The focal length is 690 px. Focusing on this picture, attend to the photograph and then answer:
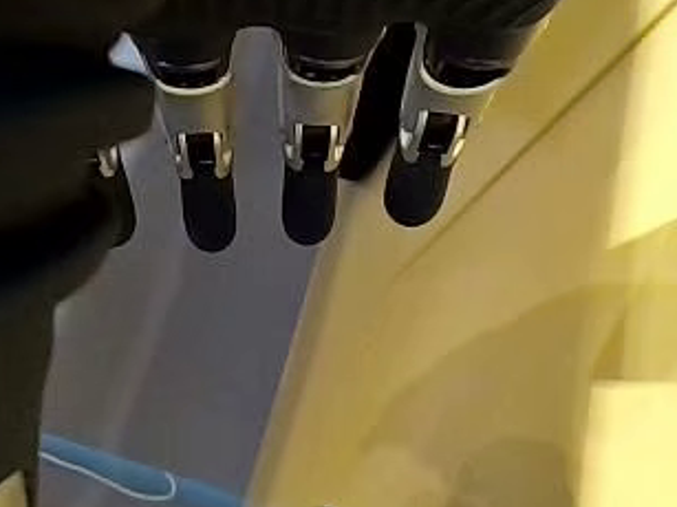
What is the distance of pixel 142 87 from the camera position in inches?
2.60

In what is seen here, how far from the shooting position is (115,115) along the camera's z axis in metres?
0.063

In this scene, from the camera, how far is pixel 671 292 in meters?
0.186

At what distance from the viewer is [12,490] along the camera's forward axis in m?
0.071

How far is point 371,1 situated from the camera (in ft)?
0.307

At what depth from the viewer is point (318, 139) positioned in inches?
6.82

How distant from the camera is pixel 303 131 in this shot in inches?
6.75
